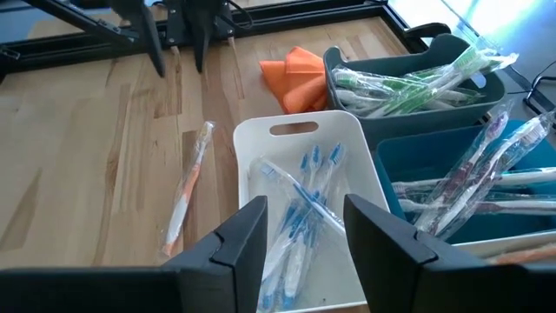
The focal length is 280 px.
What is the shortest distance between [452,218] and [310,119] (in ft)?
0.574

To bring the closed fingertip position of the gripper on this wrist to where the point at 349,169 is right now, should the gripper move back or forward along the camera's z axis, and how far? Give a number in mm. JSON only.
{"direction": "forward", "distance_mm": 207}

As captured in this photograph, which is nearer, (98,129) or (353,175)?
(353,175)

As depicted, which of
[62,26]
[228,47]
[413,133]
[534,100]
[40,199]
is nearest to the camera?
[413,133]

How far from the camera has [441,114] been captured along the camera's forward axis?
31.3 cm

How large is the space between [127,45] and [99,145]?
0.728 feet

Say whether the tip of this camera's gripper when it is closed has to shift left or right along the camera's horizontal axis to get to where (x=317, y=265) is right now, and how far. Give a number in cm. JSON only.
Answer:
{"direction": "right", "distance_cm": 2.4}

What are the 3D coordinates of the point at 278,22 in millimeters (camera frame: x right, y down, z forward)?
(-10, -262, 548)

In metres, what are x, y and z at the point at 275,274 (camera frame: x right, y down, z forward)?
(-0.007, 0.109, 0.260)

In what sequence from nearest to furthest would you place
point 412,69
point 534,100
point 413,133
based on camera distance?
1. point 413,133
2. point 412,69
3. point 534,100

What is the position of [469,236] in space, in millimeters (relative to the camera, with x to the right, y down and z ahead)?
(189, 82, 283)

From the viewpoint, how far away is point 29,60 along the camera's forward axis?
19.66 inches

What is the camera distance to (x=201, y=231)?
0.320 metres

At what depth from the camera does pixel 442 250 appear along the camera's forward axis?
0.205 ft

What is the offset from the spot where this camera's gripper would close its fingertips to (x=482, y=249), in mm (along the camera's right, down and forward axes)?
(156, 60, 124)

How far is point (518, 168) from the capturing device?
29.7 cm

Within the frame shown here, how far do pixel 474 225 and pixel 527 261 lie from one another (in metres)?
0.054

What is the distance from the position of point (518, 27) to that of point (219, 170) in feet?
8.495

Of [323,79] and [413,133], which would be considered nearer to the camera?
[413,133]

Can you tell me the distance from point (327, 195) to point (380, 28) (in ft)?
1.325

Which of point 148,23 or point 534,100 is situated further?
point 534,100

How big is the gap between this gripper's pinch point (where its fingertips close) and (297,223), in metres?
0.184

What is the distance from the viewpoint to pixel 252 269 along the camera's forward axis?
0.076 metres

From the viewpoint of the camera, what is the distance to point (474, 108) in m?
0.314

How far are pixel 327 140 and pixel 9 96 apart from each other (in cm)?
53.6

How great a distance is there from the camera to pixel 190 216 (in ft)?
1.087

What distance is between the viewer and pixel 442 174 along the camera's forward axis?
1.087 feet
